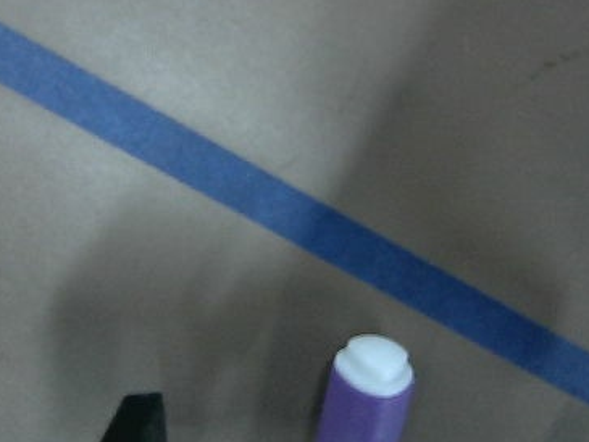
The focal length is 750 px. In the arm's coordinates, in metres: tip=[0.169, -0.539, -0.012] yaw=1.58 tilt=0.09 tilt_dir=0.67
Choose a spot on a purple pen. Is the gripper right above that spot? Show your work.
Purple pen: pixel (373, 376)
Going straight down, the gripper lands at: (386, 406)
Gap right in the picture ≈ -0.005 m
Gap up in the picture ≈ 0.016 m
Picture right, in the arm's axes = (cos(yaw), sin(yaw)) = (cos(1.58), sin(1.58)) = (-0.009, 1.000)
Picture up, in the arm's axes = (-sin(yaw), cos(yaw)) = (-1.000, -0.009)
Move = gap right × picture right + gap up × picture up = -0.005 × (-0.009, 1.000) + 0.016 × (-1.000, -0.009) = (-0.016, -0.005) m
New position = tip + move = (0.169, -0.539) + (-0.016, -0.005) = (0.153, -0.544) m
Length of the move = √((-0.016)² + (-0.005)²) = 0.017 m
Lined up (within 0.02 m)? 0.017 < 0.02, so yes
